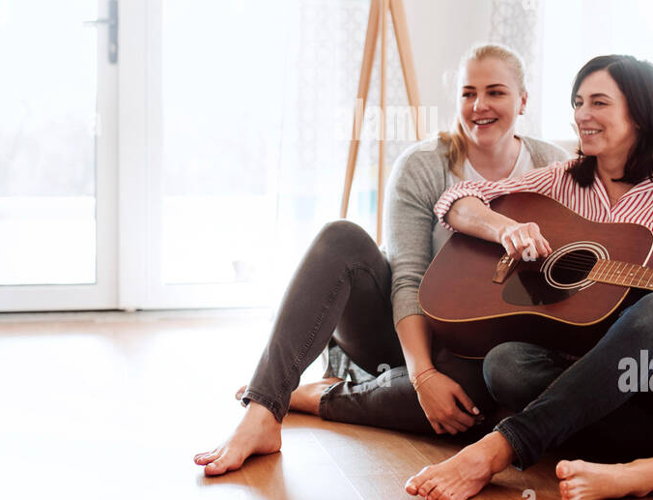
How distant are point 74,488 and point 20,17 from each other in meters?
2.43

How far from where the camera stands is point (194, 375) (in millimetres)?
2917

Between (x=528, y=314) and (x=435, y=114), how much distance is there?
2.06 metres

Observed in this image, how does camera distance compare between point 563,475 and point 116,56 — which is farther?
point 116,56

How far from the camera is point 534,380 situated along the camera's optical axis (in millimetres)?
1832

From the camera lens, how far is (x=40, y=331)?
3616mm

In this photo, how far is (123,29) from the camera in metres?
3.86

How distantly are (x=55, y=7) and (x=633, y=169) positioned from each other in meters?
2.64

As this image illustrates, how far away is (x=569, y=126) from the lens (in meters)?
4.08

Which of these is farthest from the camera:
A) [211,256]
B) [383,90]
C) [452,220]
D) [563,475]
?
[211,256]

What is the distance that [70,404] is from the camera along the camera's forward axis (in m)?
2.61

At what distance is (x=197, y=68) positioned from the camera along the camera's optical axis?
3.96 metres

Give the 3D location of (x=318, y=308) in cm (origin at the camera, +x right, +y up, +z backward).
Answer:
(-2, -12, -212)

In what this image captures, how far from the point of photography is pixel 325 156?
3.73 meters

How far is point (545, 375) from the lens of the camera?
5.99ft

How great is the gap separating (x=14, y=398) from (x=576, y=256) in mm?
1527

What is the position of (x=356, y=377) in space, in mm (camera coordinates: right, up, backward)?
(72, -294, -2405)

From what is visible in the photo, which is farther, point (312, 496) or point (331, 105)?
point (331, 105)

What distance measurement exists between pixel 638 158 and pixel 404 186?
55 cm

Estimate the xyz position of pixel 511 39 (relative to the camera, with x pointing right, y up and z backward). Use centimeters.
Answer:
(69, 78, -375)

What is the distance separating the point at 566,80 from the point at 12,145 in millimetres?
2235

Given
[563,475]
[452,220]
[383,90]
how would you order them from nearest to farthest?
[563,475] < [452,220] < [383,90]
